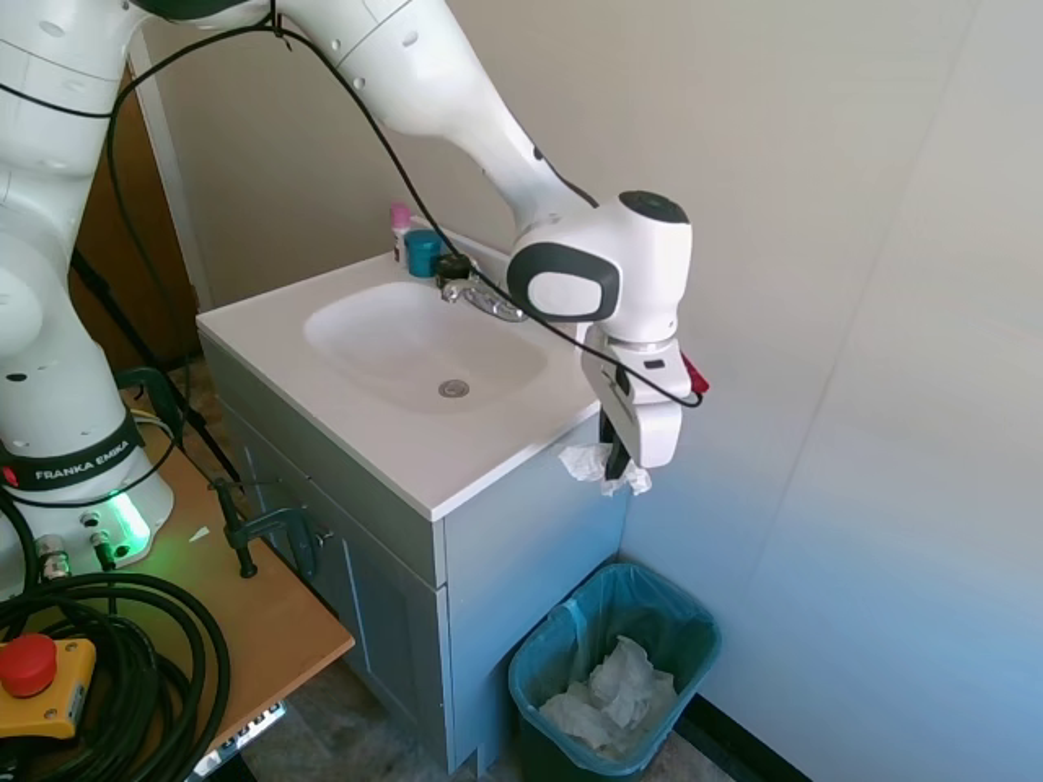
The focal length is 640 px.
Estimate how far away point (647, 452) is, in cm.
64.9
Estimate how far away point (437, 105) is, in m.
0.526
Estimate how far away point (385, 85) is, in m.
0.505
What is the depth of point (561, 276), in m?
0.590
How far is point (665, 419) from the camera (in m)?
0.636
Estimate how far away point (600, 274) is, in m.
0.587
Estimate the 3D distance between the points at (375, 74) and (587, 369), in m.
0.413
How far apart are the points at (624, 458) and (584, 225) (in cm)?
29.4
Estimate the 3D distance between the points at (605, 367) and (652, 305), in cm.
8.6
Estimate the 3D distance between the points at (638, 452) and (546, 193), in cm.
28.8
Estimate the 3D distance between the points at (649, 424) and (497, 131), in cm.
32.6
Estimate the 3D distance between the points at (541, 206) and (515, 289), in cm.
11.4
